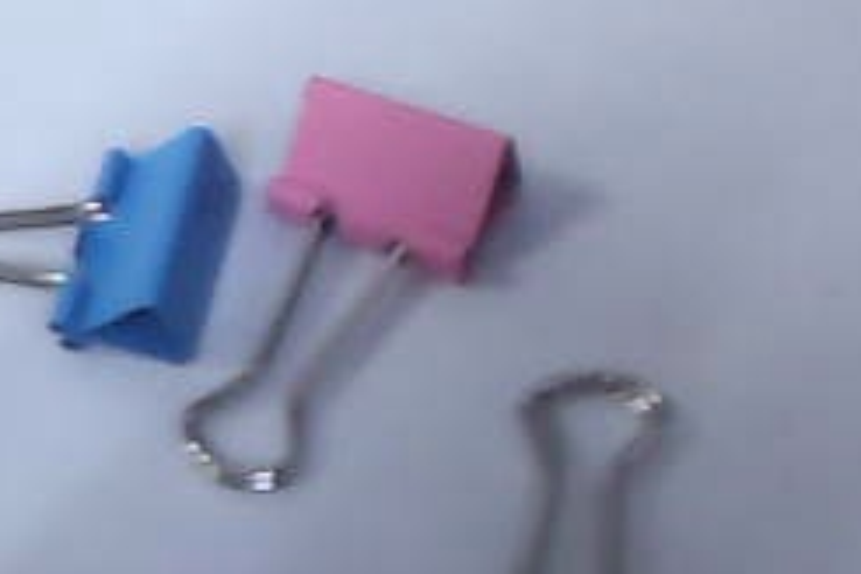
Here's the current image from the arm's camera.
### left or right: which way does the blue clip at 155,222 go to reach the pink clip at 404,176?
right

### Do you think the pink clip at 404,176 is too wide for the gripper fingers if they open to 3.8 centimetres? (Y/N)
N

